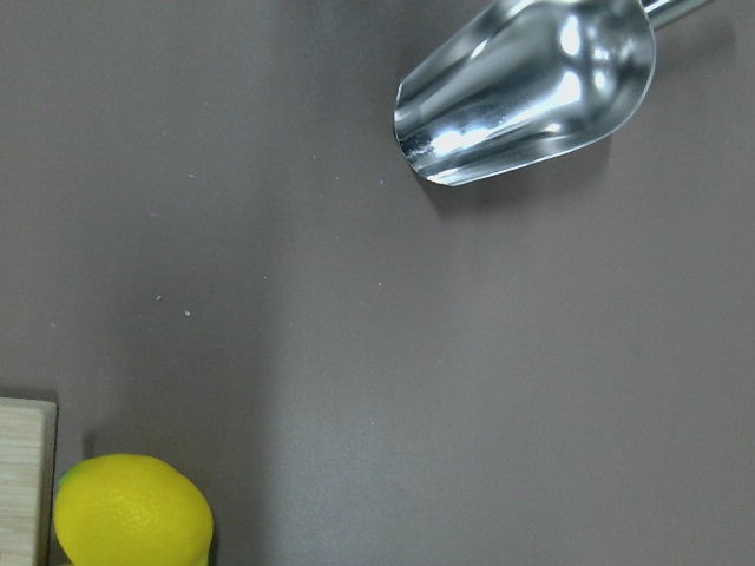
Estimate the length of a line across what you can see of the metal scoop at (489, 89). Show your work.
True size ≈ 14.9 cm
Endpoints: (394, 118), (654, 40)
Apparent size = √((654 - 394)² + (118 - 40)²) = 271 px
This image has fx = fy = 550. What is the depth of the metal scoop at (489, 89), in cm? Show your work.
Distance = focal length × true size / apparent size = 550 × 14.9 / 271 = 30.2 cm
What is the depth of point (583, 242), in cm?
34.8
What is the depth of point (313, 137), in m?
0.337
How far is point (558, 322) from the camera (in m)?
0.348
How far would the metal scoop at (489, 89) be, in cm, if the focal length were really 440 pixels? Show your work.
Distance = focal length × true size / apparent size = 440 × 14.9 / 271 = 24.2 cm
